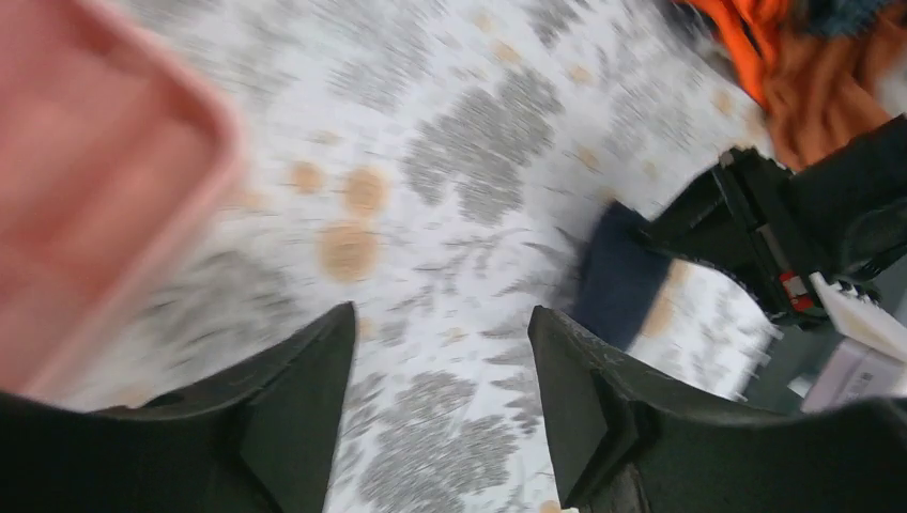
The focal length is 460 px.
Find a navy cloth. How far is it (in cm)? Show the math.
Location: (621, 269)
Opposite edges: (583, 258), (657, 295)
Apparent size = √((657 − 583)² + (295 − 258)²) = 83 px
Real size ≈ 5.8 cm
Depth = focal length × real size ÷ apparent size = 460 × 5.8 ÷ 83 = 32.1 cm
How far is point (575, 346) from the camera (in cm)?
10.8
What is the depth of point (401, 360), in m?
0.32
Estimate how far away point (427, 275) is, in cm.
32.0
